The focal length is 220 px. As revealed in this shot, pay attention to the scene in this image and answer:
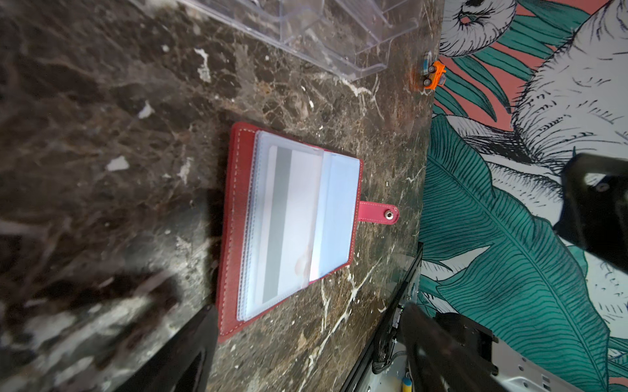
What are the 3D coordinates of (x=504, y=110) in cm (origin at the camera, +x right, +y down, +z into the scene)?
(47.7, -18.1, 53.4)

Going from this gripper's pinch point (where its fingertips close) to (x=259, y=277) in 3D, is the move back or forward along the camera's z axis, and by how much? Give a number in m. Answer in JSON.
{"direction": "forward", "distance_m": 0.031}

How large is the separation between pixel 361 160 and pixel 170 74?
0.189 meters

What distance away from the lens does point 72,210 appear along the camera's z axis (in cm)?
7.0

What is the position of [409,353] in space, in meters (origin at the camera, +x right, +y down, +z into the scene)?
(0.040, 0.061, 0.088)

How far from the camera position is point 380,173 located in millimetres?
301

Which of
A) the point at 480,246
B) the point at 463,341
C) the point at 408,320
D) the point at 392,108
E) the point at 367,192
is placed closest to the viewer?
the point at 408,320

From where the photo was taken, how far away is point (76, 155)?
0.225ft

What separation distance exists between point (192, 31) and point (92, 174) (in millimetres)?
64

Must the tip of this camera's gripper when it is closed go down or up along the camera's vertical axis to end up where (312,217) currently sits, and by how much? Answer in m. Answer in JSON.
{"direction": "up", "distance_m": 0.032}

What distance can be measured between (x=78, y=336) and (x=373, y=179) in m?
0.266

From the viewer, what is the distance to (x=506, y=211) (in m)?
0.557

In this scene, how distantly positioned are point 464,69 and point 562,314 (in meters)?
0.607

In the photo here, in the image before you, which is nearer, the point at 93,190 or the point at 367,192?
the point at 93,190

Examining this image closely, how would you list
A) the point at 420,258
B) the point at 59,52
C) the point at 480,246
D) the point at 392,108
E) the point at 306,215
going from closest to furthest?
the point at 59,52 < the point at 306,215 < the point at 392,108 < the point at 480,246 < the point at 420,258

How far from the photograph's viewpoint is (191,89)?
0.094 metres

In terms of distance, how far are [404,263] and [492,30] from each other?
56.4 centimetres

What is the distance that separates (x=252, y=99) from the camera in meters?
0.119

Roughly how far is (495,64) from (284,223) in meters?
0.686

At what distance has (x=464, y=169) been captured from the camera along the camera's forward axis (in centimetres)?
59.7

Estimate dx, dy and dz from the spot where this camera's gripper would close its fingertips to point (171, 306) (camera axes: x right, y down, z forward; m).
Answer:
(-0.061, -0.002, 0.003)

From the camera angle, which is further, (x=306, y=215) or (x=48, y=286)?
(x=306, y=215)

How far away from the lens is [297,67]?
0.473ft

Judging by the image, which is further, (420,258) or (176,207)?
(420,258)

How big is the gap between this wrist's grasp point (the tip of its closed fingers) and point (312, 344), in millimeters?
139

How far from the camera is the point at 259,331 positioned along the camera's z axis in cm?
14.6

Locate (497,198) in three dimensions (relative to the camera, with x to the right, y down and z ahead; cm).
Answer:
(48.5, 2.0, 56.5)
